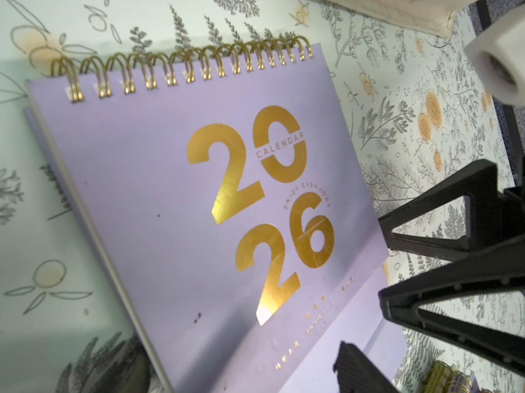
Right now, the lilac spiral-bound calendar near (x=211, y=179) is 62 millimeters from the gripper tips.
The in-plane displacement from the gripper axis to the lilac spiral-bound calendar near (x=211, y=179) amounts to 11 millimeters left and 49 millimeters up.
